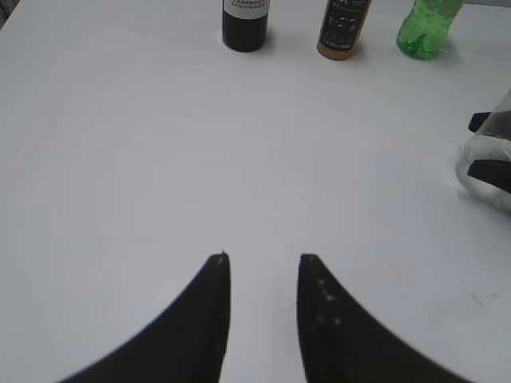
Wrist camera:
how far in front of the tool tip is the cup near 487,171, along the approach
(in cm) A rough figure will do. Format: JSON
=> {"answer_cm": 25}
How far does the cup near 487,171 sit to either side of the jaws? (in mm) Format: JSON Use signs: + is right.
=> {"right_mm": 213}
